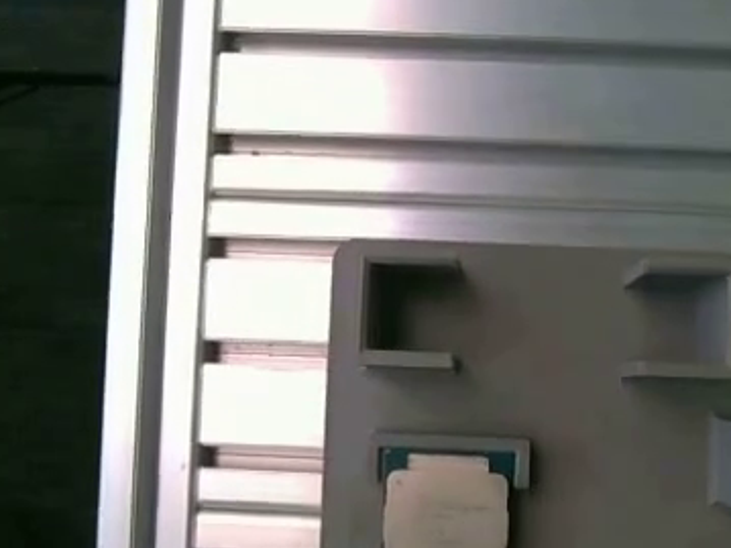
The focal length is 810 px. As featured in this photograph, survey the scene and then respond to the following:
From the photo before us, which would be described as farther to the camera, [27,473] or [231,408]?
[27,473]

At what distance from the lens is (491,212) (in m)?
0.307

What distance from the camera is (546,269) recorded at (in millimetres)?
296

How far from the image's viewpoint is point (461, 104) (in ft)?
1.028

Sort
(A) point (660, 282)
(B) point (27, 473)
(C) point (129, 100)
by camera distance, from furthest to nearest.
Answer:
1. (B) point (27, 473)
2. (C) point (129, 100)
3. (A) point (660, 282)

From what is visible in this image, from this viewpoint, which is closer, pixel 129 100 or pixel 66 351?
pixel 129 100

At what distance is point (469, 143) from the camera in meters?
0.312

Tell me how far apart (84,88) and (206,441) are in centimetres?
106.7

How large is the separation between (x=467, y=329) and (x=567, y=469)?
0.063 metres

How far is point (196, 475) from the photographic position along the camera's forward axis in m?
0.311

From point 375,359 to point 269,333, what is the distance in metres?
0.067

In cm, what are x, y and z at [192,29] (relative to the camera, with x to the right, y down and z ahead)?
(-6.5, -9.3, 33.0)

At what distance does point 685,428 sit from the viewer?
281mm

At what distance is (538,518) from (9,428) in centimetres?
109.8

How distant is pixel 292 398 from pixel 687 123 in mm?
183

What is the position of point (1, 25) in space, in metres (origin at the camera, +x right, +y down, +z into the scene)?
(-0.535, -0.363, 1.300)

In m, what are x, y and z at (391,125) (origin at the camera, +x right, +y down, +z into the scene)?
(0.011, -0.056, 0.316)

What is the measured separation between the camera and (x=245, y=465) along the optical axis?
0.310 meters

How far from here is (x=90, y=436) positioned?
3.907 feet

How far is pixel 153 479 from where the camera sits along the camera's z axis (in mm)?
315

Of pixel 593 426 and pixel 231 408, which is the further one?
pixel 231 408

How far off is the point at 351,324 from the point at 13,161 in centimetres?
110.3

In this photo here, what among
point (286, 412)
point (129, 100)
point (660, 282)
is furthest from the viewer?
point (129, 100)
